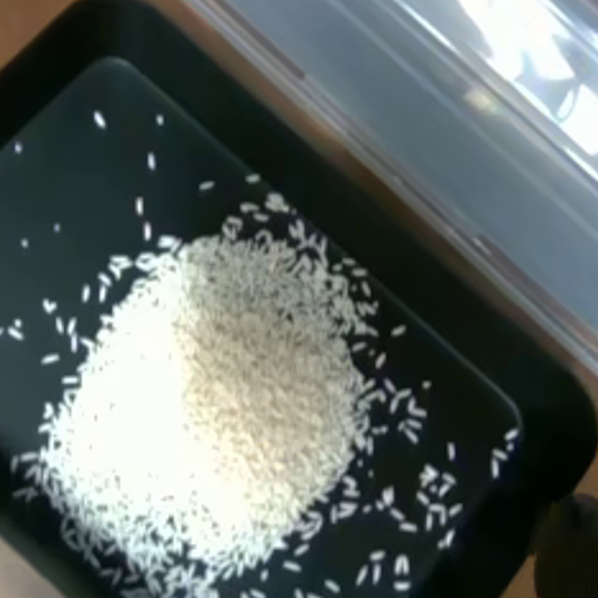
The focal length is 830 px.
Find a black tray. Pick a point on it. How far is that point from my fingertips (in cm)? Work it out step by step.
Where the fingertips would meet: pixel (180, 543), depth: about 9.5 cm
Black tray: pixel (14, 251), depth: about 34.5 cm
Forward = object depth - fingertip depth = 34.5 - 9.5 = 25.0 cm
Right of the fingertips: about -7.2 cm
Down from the fingertips: about -3.3 cm
Straight-line distance = sqrt(forward^2 + right^2 + down^2) = sqrt(25.0^2 + (-7.2)^2 + (-3.3)^2) = 26.2 cm
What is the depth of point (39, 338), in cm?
33.8
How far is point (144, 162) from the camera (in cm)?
36.1
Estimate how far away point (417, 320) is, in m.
0.360
